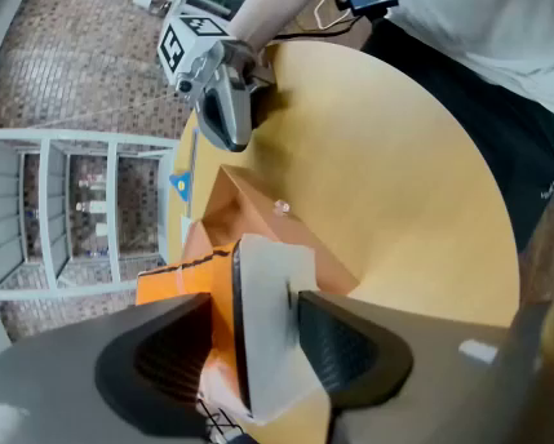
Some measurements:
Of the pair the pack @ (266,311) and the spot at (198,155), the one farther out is the spot at (198,155).
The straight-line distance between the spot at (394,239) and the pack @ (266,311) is 6.6 inches.
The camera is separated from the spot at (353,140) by 8.5 inches.
